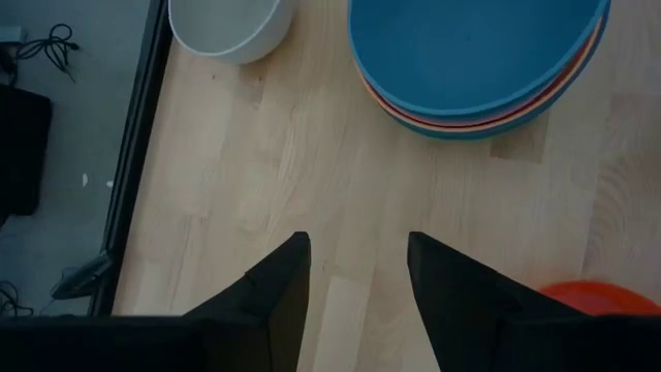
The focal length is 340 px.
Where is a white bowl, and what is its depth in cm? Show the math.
Pixel: (230, 30)
Edges: (172, 32), (286, 32)
Apparent size = 286 − 172 = 114 px
True size ≈ 12.7 cm
Distance from the camera = focal length × true size / apparent size = 340 × 12.7 / 114 = 37.9 cm
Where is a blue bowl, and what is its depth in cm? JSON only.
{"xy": [478, 134], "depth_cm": 24.6}
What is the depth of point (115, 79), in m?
1.584
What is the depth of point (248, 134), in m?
0.408
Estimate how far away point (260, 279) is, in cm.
7.2
